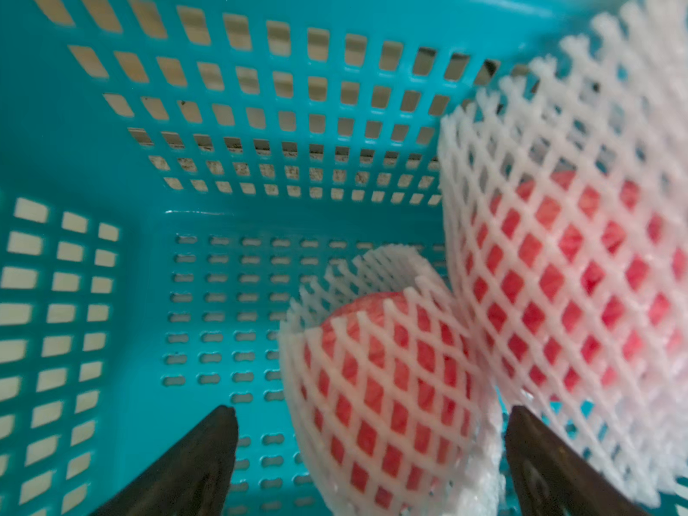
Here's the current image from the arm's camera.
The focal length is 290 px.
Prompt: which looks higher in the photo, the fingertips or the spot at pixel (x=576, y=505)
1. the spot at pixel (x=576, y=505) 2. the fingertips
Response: 2

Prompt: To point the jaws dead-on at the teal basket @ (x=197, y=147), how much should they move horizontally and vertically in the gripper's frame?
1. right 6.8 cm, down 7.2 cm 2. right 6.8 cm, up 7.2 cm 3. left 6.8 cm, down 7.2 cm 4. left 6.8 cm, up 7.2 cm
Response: 4

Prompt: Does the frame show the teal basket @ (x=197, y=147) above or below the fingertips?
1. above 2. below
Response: 1

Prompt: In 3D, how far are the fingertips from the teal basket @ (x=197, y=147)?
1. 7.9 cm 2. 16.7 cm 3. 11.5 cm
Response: 3

